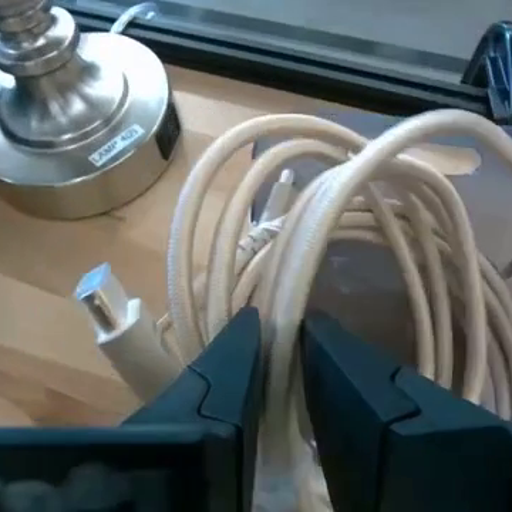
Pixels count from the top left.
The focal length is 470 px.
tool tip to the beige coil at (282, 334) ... 12 millimeters
